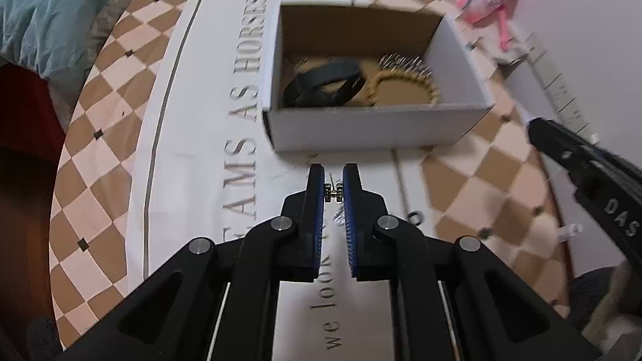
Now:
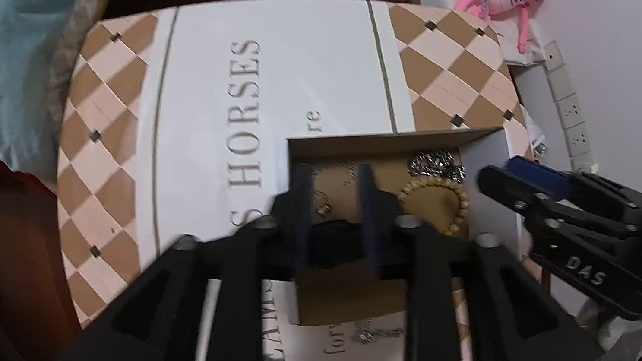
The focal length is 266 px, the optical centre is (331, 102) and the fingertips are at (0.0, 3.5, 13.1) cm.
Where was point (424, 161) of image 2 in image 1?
[392, 61]
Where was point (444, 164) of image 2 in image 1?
[410, 64]
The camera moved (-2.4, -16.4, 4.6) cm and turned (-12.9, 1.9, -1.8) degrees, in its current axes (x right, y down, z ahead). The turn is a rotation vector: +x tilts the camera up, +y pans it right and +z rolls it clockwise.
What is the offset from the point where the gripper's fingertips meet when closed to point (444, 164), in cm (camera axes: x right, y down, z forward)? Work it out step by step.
Match in image 1: (410, 64)
Lens distortion: small
Corrected for the turn = (410, 64) rotated by (12.9, -1.9, 1.8) degrees = (407, 3)
Shift in y = 3 − 164 = -161 px
Pixels from centre = 3 − 102 = -99 px
Depth = (focal length × move down − pixels from centre × move ahead) ÷ shift = (266 × (-16.4) − (-99) × 4.6) ÷ (-161) = (-4362.4 − (-455.4)) ÷ (-161) = -3907 ÷ (-161) = 24.3 cm
Right of the camera ≈ 11.2 cm
Down from the camera ≈ 6.2 cm
Offset = (right, down, depth) − fingertips = (11.2, 6.2, 24.3) − (0.0, 3.5, 13.1) = (11.2, 2.7, 11.2) cm
Would closing now pinch that exact spot? no
